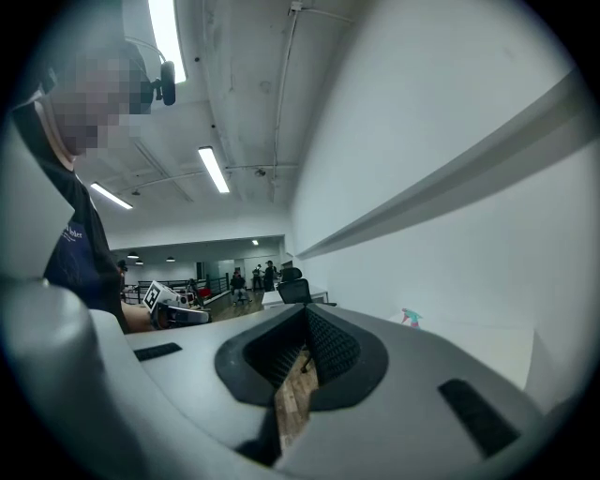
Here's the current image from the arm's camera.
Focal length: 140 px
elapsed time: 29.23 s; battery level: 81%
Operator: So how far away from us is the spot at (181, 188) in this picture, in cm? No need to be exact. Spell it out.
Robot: Two hundred seventy-three centimetres.
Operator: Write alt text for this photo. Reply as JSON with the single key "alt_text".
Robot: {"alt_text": "Wide-angle view from a gripper in a bright white room, with a person in a dark shirt on the left and people and chairs in the distance."}
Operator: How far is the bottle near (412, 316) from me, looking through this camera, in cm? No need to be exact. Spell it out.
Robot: Forty-three centimetres.
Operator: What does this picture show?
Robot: A fisheye view over a grey gripper with dark jaws, with a person in a dark T-shirt standing at the left and a white-walled workspace with chairs and other people in the background.
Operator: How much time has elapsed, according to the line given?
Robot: The elapsed time is 29.23 s.
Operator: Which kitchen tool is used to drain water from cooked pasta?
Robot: A colander
